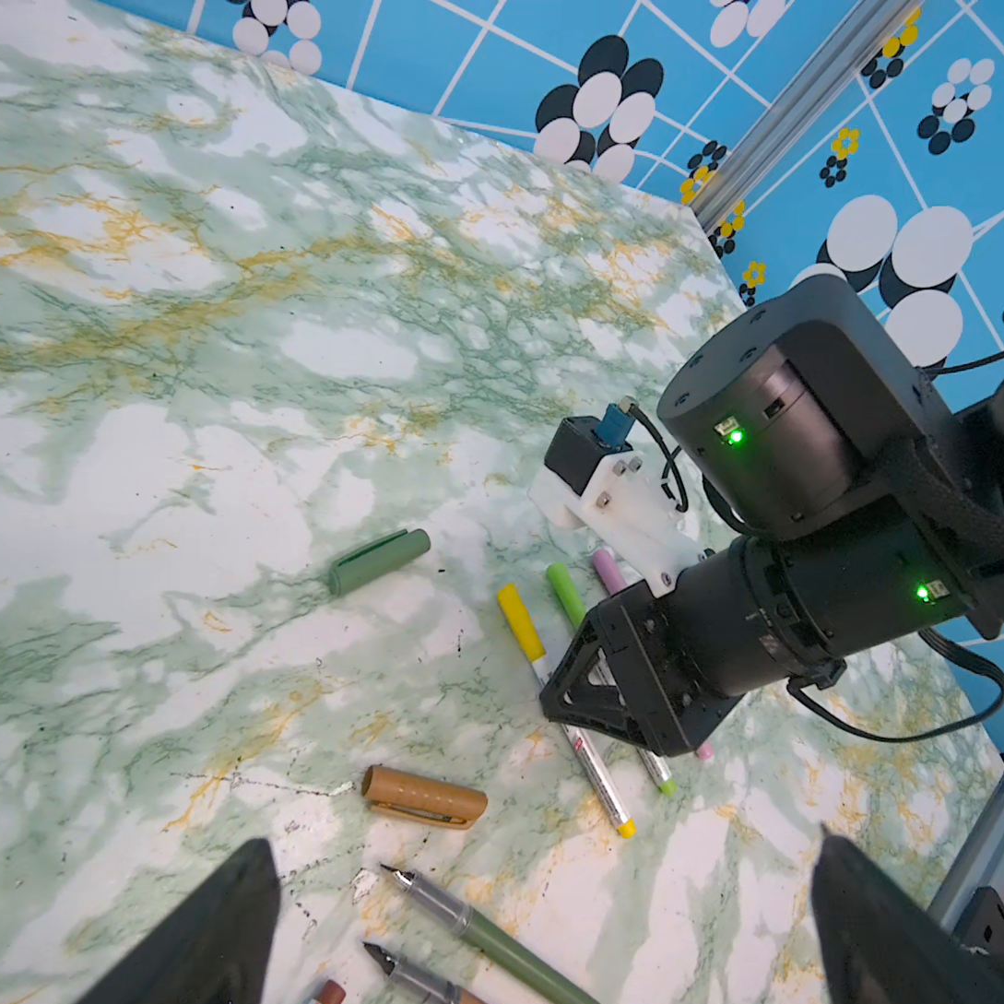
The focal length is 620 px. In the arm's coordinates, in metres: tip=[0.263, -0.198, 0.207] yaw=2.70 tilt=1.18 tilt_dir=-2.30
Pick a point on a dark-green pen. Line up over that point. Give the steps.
Dark-green pen: at (445, 908)
Going straight down, the gripper lands at: (239, 943)
Offset right in the image ≈ 0.077 m
Offset up in the image ≈ 0.013 m
Image right, in the arm's axes = (cos(yaw), sin(yaw)) = (cos(2.70), sin(2.70)) = (-0.904, 0.427)
Image up, in the arm's axes = (-sin(yaw), cos(yaw)) = (-0.427, -0.904)
Move = offset right * image right + offset up * image up = 0.077 * (-0.904, 0.427) + 0.013 * (-0.427, -0.904) = (-0.075, 0.021) m
Target = tip + move = (0.263, -0.198) + (-0.075, 0.021) = (0.188, -0.177) m
Distance to move = sqrt((-0.075)^2 + 0.021^2) = 0.078 m
Lined up to begin with (within 0.02 m)? 0.078 >= 0.02, so no
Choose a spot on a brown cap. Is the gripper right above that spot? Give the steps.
Brown cap: at (408, 797)
Going straight down, the gripper lands at: (239, 943)
Offset right in the image ≈ 0.054 m
Offset up in the image ≈ 0.051 m
Image right, in the arm's axes = (cos(yaw), sin(yaw)) = (cos(2.70), sin(2.70)) = (-0.904, 0.427)
Image up, in the arm's axes = (-sin(yaw), cos(yaw)) = (-0.427, -0.904)
Move = offset right * image right + offset up * image up = 0.054 * (-0.904, 0.427) + 0.051 * (-0.427, -0.904) = (-0.071, -0.023) m
Target = tip + move = (0.263, -0.198) + (-0.071, -0.023) = (0.192, -0.221) m
Distance to move = sqrt((-0.071)^2 + (-0.023)^2) = 0.075 m
Lined up (within 0.02 m)? 0.075 >= 0.02, so no
